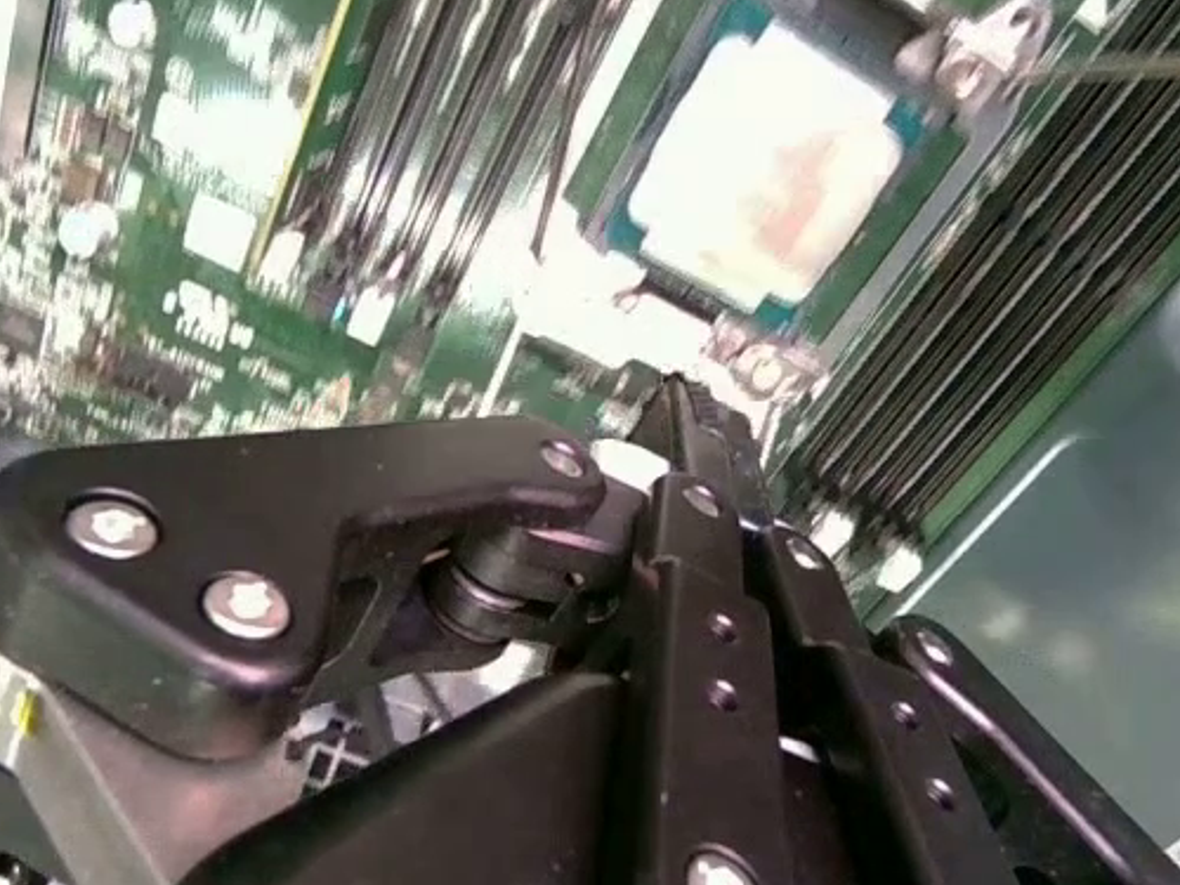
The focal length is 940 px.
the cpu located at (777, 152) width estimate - 4 cm.
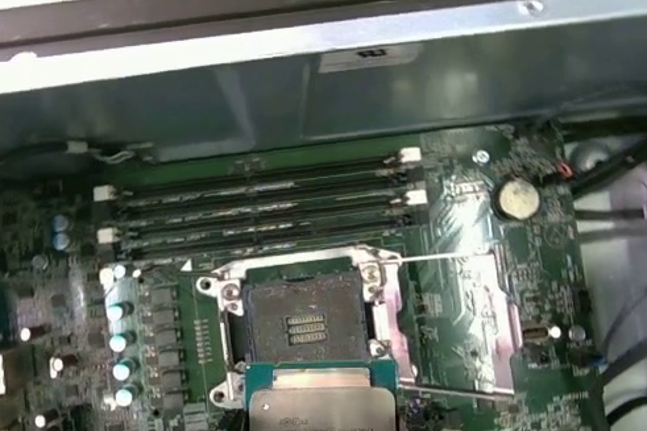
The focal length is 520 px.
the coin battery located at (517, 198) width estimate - 2 cm.
